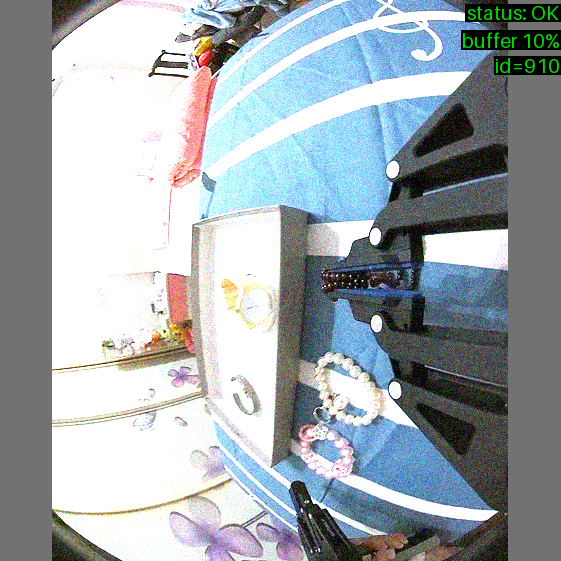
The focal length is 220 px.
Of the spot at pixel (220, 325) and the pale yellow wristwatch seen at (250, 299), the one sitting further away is the spot at pixel (220, 325).
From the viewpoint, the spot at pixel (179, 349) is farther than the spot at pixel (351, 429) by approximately 193 centimetres.
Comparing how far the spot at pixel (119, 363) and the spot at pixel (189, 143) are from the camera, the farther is the spot at pixel (119, 363).
